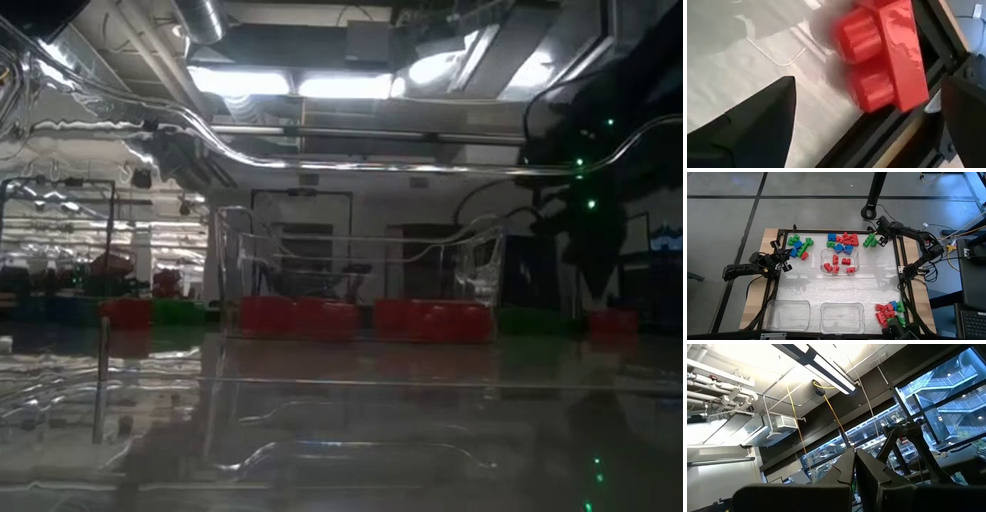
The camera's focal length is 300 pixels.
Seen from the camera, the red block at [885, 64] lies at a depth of sixteen centimetres.
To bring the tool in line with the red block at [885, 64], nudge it right.
